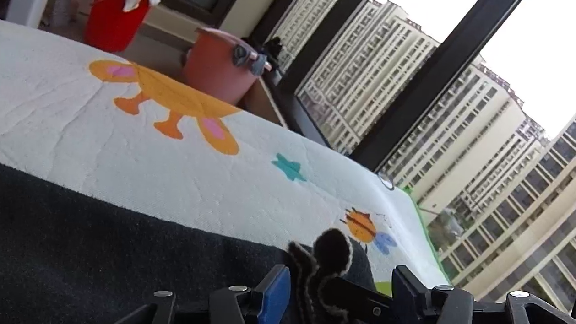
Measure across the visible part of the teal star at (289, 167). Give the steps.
Real size ~ 4.5 cm
Opposite edges: (276, 155), (304, 181)
Size in pixels = sqrt((304 - 276)**2 + (181 - 155)**2) = 38 px
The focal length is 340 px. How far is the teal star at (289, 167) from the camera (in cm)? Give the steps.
Depth = focal length * real size / size in pixels = 340 * 4.5 / 38 = 40.3 cm
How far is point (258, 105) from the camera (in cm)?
154.5
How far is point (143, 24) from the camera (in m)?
1.600
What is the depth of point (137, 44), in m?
1.514
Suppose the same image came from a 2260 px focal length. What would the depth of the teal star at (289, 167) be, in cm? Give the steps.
Depth = focal length * real size / size in pixels = 2260 * 4.5 / 38 = 267.6 cm
